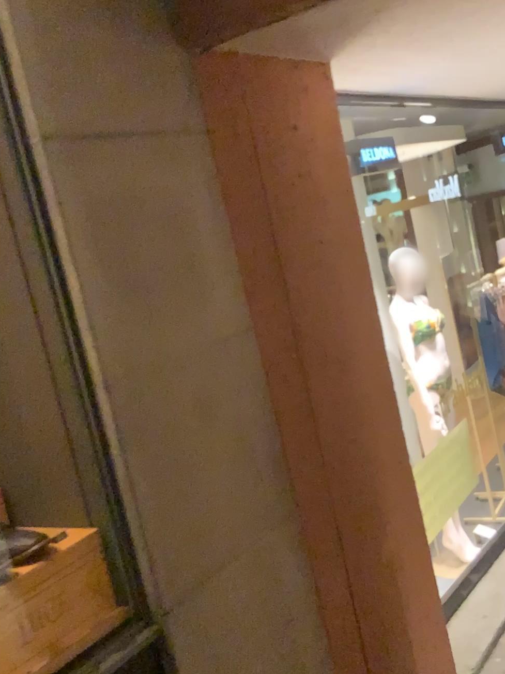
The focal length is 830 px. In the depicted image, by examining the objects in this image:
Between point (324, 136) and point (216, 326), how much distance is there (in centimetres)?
82

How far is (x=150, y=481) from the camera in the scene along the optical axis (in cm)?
175

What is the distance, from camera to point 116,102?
1.80 metres

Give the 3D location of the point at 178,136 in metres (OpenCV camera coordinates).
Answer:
(-0.18, -0.47, 1.95)

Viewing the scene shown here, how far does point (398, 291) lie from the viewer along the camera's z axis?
4.55 meters

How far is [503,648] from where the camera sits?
3087mm

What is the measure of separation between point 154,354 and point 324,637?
961mm

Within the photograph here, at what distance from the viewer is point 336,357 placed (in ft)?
7.98

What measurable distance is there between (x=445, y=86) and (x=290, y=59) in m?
1.57

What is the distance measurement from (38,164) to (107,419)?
529 mm

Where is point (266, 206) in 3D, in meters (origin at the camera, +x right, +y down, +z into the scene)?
(0.04, -0.35, 2.22)

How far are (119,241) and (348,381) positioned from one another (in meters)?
0.96

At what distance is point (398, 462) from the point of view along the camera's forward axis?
263cm

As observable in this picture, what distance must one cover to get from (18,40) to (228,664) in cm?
141

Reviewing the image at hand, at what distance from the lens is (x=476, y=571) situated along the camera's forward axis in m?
3.74

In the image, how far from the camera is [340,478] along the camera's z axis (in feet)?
7.80

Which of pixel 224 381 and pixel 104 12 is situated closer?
pixel 104 12

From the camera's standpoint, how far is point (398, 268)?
14.9ft

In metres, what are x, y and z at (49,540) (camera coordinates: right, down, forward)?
(-0.41, 0.41, 1.71)
